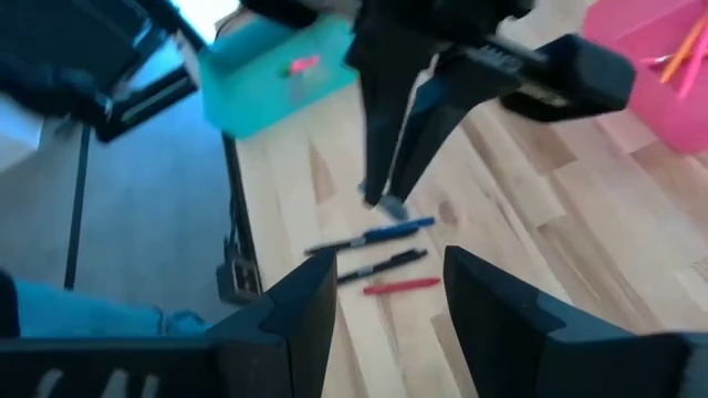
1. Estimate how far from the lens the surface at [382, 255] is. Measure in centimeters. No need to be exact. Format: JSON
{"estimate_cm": 42}
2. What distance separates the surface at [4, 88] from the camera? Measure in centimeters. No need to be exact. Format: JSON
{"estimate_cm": 58}
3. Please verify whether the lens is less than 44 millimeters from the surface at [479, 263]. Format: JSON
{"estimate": false}
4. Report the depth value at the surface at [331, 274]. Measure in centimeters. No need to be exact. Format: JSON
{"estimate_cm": 9}
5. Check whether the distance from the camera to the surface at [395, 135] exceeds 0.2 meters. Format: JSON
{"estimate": false}
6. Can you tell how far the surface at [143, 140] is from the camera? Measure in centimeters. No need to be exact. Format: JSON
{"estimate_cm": 211}
